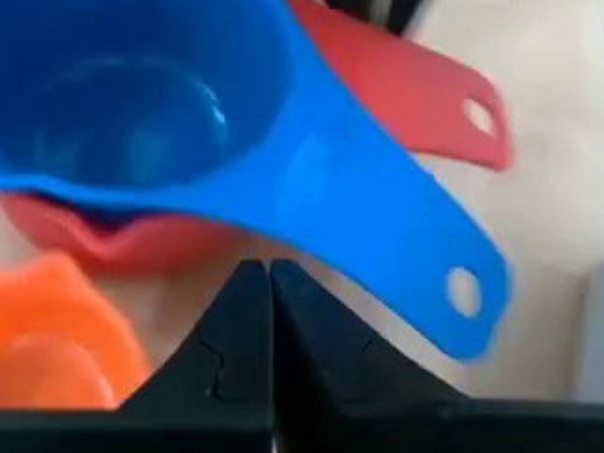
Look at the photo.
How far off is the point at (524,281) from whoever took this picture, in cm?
The camera is separated from the point at (524,281) by 19.6 centimeters.

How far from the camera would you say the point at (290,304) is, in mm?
The point at (290,304) lies at roughly 85 millimeters from the camera.

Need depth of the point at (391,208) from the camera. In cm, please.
The depth of the point at (391,208) is 13.3 centimeters.

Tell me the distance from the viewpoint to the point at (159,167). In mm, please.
The estimated depth of the point at (159,167) from the camera is 163 millimeters.

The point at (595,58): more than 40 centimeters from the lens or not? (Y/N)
N

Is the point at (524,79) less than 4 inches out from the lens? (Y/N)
N

